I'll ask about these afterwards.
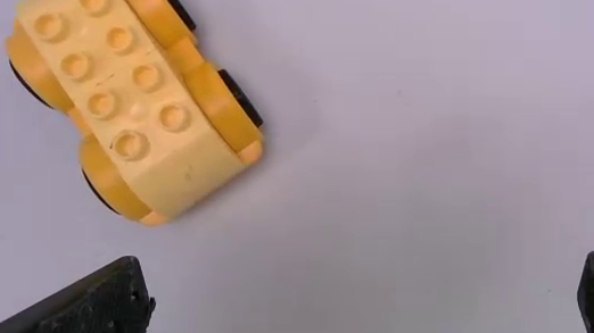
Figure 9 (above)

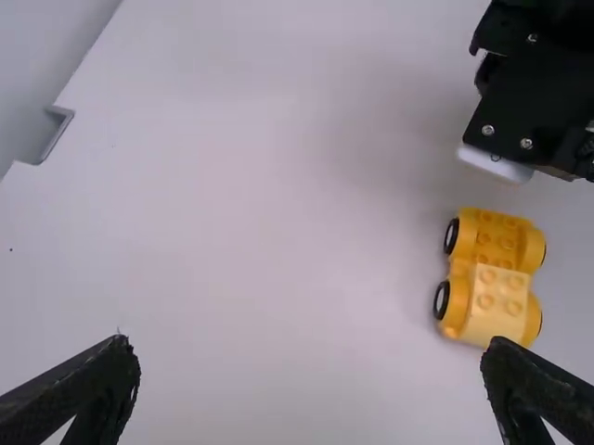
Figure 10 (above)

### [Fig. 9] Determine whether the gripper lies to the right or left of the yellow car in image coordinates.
right

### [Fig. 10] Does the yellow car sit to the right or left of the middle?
right

